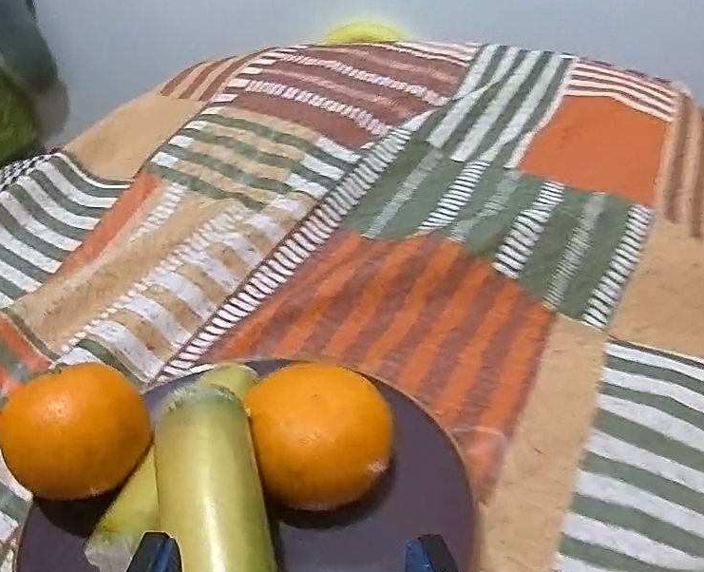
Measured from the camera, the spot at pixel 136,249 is 394 mm away.
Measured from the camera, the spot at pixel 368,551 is 212 mm away.
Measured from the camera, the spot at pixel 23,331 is 329 mm away.
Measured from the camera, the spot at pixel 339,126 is 509 mm away.
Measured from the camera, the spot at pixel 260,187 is 472 mm away.
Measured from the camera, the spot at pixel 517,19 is 1147 mm away.
